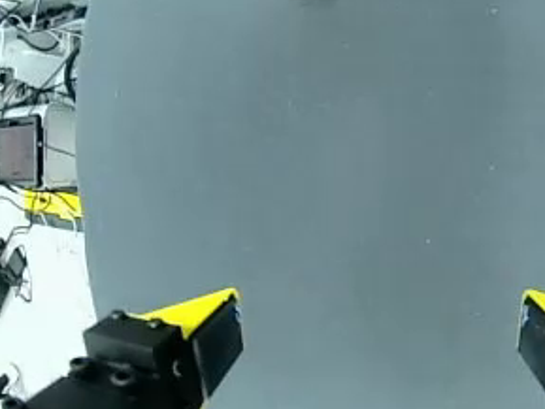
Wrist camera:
Out of pixel column 168, row 38 and pixel column 434, row 198, the one further from the camera is pixel column 168, row 38.
Out of pixel column 253, row 151 and pixel column 115, row 289, the one further from the camera is pixel column 115, row 289.
Pixel column 253, row 151 and pixel column 268, row 53 sit about 8.6cm from each other.
